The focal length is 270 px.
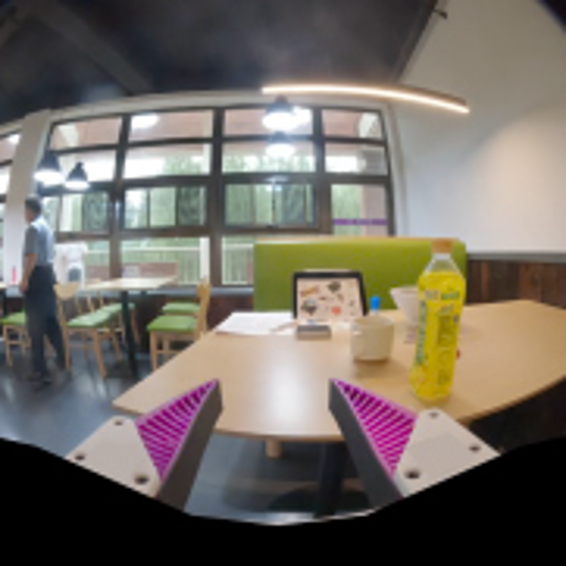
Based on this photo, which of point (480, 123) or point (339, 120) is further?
point (339, 120)

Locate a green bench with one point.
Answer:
(320, 267)

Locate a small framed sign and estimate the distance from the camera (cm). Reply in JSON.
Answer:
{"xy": [329, 298], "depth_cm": 90.5}

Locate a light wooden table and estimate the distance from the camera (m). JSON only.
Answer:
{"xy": [273, 383], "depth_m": 0.410}

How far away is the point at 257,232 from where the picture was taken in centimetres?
329.0

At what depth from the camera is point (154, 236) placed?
315.8 centimetres

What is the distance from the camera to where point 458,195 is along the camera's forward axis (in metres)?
1.79

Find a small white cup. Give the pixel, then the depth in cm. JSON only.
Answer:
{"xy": [373, 336], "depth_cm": 46.9}

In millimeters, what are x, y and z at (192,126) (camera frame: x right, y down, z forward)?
(-1198, -2064, 3044)

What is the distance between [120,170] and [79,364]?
244.3cm

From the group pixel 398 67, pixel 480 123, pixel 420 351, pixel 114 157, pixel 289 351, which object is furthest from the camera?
pixel 114 157

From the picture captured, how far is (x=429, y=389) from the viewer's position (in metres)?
0.31

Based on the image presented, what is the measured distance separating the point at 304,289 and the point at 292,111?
5.731 feet

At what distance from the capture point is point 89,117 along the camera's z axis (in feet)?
8.35

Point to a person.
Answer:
[42, 267]

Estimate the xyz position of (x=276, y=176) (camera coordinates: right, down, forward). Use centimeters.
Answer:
(-7.6, -131.7, 321.4)

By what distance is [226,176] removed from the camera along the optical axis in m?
3.17

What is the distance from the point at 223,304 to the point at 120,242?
1626mm

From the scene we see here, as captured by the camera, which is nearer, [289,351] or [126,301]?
[289,351]

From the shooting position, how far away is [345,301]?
2.942ft

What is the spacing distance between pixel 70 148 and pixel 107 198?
1196mm

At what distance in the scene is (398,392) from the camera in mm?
352

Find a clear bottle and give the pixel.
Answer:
[439, 323]
